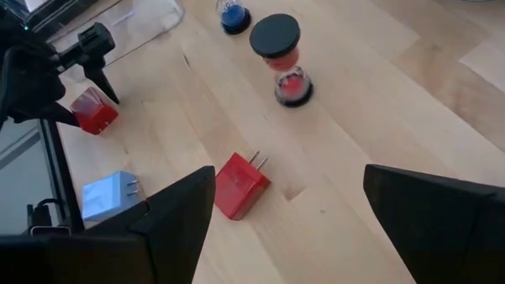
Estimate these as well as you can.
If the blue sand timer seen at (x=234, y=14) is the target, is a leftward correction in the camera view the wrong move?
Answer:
No.
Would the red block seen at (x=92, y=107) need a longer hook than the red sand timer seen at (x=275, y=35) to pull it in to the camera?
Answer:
Yes.
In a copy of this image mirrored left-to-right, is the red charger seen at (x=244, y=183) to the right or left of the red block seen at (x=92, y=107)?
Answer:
Left.
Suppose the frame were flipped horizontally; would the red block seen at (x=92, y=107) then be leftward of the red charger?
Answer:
No.
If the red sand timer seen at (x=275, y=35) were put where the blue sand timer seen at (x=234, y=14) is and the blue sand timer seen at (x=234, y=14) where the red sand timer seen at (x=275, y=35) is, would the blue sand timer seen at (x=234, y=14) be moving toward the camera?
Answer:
Yes.
